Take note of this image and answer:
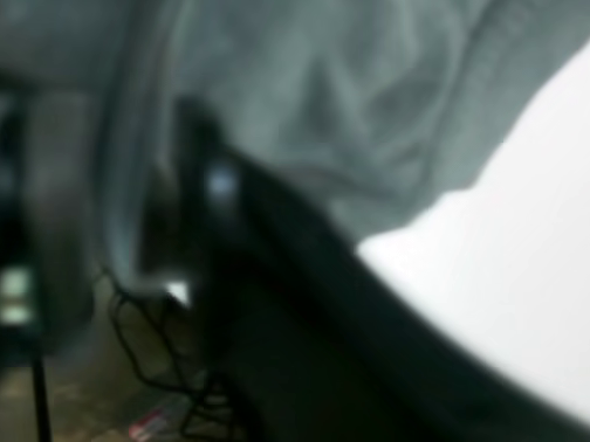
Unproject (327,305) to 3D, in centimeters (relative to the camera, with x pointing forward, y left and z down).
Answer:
(7.1, -0.3, 0.9)

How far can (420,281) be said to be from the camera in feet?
0.658

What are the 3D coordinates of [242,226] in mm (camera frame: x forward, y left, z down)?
(83, 7, 1)

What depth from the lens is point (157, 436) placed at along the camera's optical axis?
116.9 centimetres

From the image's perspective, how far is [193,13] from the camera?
109 mm

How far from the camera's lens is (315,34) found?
0.403ft

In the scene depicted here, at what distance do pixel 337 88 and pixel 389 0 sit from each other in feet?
0.075

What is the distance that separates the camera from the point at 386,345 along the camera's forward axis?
6.7 centimetres

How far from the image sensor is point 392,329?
0.226 ft

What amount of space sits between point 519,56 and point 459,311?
0.284 feet

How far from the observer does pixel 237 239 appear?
3.26 inches

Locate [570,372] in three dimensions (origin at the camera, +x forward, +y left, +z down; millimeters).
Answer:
(258, -92, 52)

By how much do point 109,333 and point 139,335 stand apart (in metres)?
0.049

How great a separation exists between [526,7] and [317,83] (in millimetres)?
57

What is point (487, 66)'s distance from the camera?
0.152m

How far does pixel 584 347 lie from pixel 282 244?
0.664 feet

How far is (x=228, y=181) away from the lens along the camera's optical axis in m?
0.087
